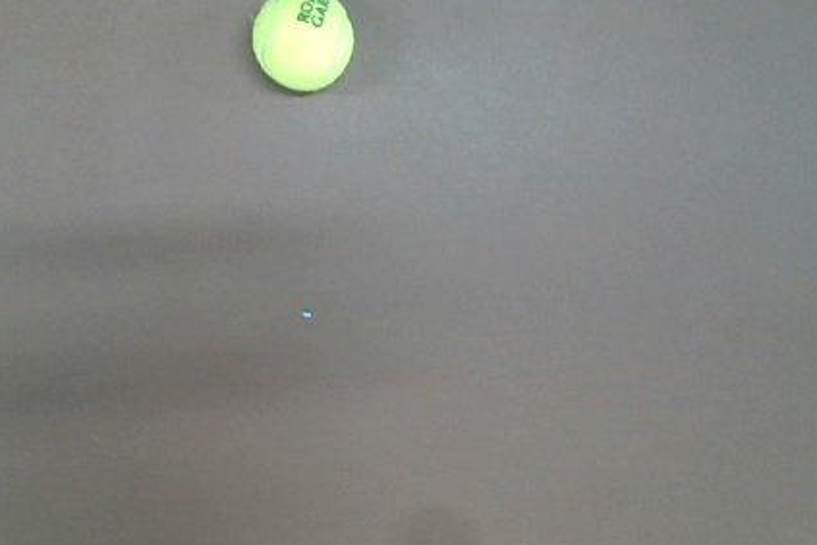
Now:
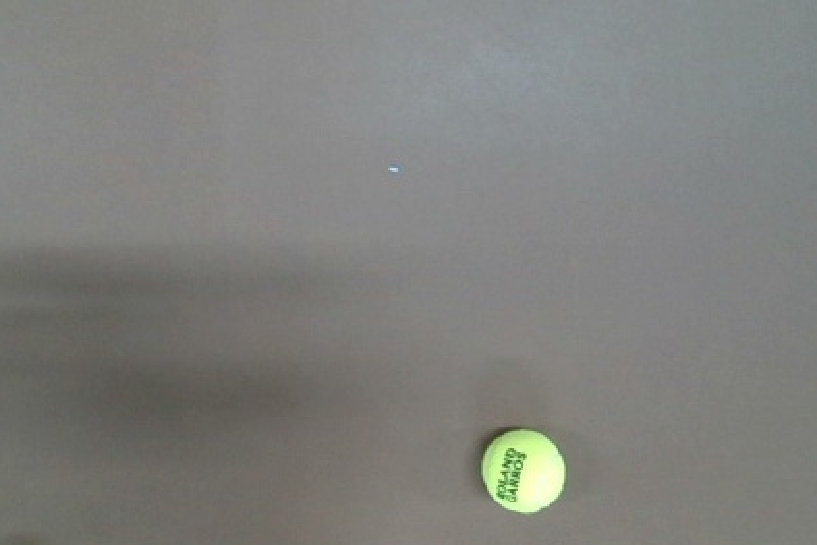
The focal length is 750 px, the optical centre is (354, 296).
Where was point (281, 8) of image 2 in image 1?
[178, 146]
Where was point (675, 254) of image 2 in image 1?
[605, 394]
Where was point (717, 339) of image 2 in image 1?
[652, 478]
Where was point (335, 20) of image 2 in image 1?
[237, 158]
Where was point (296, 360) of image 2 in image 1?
[207, 517]
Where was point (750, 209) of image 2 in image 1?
[681, 346]
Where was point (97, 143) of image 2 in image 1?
out of view
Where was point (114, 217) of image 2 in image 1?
[0, 371]
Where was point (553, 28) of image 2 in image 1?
[472, 164]
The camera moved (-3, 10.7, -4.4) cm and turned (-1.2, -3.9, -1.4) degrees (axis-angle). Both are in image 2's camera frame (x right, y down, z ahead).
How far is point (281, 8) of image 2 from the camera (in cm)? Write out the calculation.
Match in image 1: (178, 146)
Lens distortion: small
Corrected for the turn = (178, 146) rotated by (1.2, 3.9, 1.4) degrees = (234, 128)
Disparity in y = 128 - 8 = 120 px
Pixels from centre = 128 - 296 = -168 px
Depth = (focal length · move down - pixels from centre · move ahead) / disparity = (750 · 10.7 - (-168) · (-4.4)) / 120 = (8025 - 739.2) / 120 = 7285.8 / 120 = 60.7 cm
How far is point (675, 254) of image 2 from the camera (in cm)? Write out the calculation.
Match in image 1: (605, 394)
Lens distortion: small
Corrected for the turn = (605, 394) rotated by (1.2, 3.9, 1.4) degrees = (660, 387)
Disparity in y = 387 - 254 = 133 px
Pixels from centre = 387 - 296 = 91 px
Depth = (focal length · move down - pixels from centre · move ahead) / disparity = (750 · 10.7 - 91 · (-4.4)) / 133 = (8025 - (-400.4)) / 133 = 8425.4 / 133 = 63.3 cm
